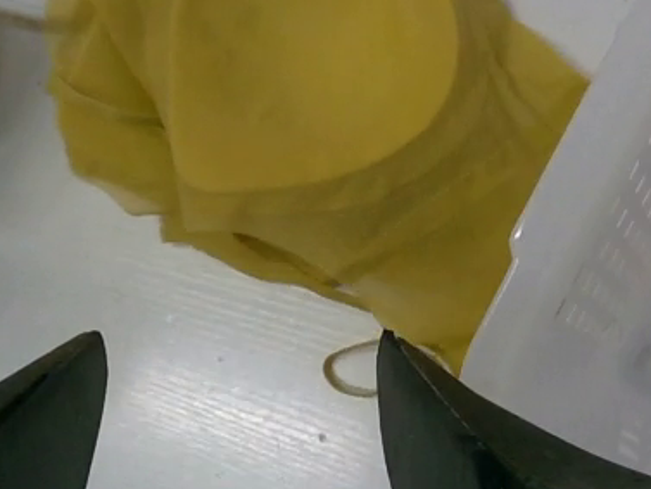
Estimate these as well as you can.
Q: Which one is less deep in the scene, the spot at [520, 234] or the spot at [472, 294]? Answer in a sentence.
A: In this photo, of the spot at [520, 234] and the spot at [472, 294], the one closer to the camera is the spot at [520, 234].
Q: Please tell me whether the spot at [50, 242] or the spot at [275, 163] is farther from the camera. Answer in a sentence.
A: Of the spot at [50, 242] and the spot at [275, 163], the more remote from the camera is the spot at [50, 242].
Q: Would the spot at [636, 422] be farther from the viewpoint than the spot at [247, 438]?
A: no
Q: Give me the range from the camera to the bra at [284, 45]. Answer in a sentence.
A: The bra at [284, 45] has a depth from the camera of 11.3 inches.
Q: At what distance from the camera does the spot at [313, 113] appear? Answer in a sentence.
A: Measured from the camera, the spot at [313, 113] is 11.0 inches away.
